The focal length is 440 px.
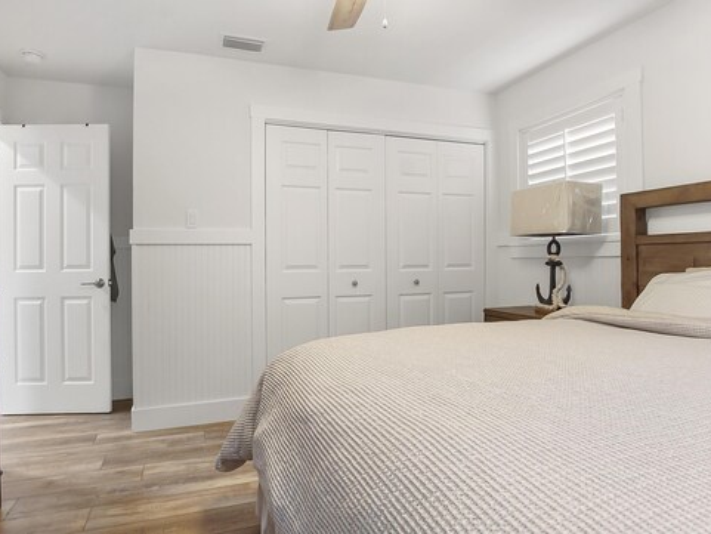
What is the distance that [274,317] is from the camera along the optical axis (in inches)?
118

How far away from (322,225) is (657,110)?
2038 millimetres

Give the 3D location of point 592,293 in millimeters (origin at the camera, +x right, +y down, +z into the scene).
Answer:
(1467, 167, 2794)

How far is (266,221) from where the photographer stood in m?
2.95

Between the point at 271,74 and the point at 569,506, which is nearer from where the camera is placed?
the point at 569,506

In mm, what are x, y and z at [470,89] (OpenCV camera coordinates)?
(894, -1385, 3467)

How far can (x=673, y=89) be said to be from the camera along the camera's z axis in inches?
91.3

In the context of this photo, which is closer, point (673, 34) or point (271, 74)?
point (673, 34)

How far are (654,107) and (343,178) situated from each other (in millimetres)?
1852

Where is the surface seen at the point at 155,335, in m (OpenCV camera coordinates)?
(-1.25, 0.43, 2.69)

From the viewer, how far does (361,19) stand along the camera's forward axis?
7.90 feet

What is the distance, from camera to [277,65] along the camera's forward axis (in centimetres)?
296

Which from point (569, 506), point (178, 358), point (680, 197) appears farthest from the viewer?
point (178, 358)

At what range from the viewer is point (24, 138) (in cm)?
287

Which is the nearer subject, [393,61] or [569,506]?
[569,506]

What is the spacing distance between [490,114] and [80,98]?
314 cm

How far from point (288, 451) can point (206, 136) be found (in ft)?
7.76

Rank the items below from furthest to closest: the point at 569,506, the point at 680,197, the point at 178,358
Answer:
the point at 178,358 > the point at 680,197 > the point at 569,506

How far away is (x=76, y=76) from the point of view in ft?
9.90

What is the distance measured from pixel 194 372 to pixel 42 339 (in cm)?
111

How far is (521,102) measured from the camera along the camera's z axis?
10.9 feet

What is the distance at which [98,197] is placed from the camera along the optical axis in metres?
2.94

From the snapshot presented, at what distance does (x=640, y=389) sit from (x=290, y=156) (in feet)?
8.47
